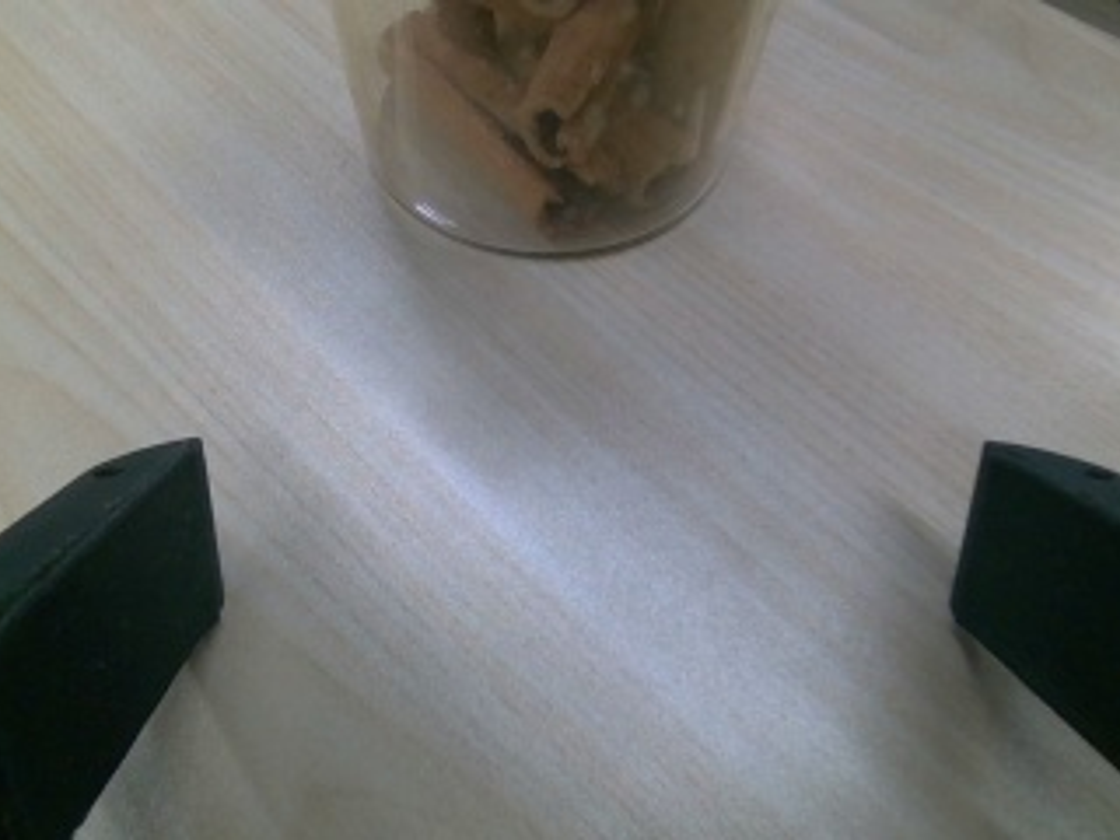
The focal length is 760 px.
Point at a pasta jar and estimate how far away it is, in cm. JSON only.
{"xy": [547, 106], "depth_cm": 9.8}
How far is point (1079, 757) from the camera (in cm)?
8.8
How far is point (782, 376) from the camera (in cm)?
11.1
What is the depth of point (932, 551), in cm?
9.9
